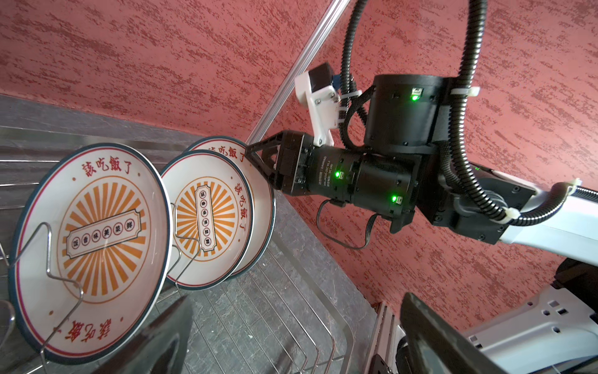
Q1. So how far away from us is the point at (247, 164) in this picture? Use cm.
A1. 29.7

Q2. So how far away from us is the point at (322, 273) in this picture? Use cm.
A2. 57.0

Q3. So how far away from us is the point at (489, 332) in this picture? Use cm.
A3. 30.1

